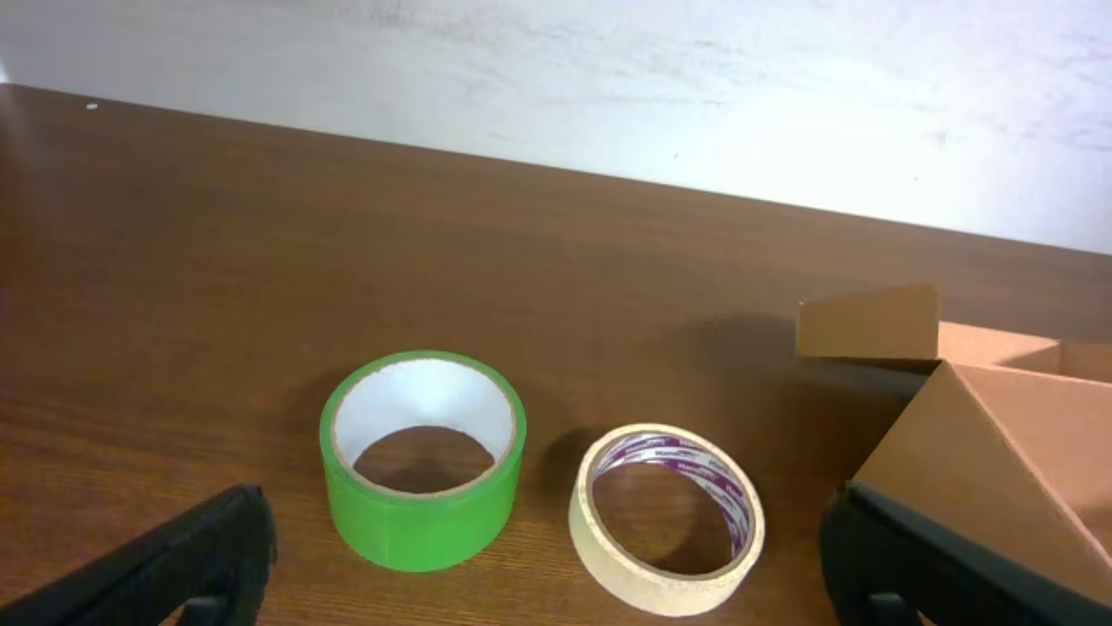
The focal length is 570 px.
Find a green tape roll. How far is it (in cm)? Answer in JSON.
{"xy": [426, 505], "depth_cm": 21.6}
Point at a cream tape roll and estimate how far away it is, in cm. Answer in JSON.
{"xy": [643, 583], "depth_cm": 23.4}
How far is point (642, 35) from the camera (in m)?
0.53
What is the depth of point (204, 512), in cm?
8.0
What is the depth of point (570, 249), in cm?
47.9
